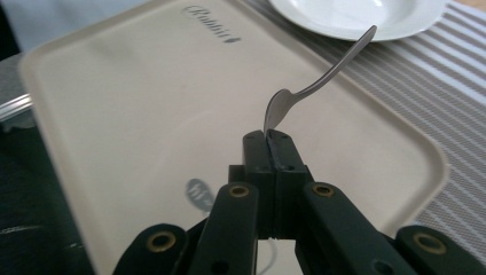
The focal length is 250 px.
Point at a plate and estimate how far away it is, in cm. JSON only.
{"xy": [354, 14], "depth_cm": 31.7}
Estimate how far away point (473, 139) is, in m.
0.23
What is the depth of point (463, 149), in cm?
22.1
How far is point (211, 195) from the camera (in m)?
0.20
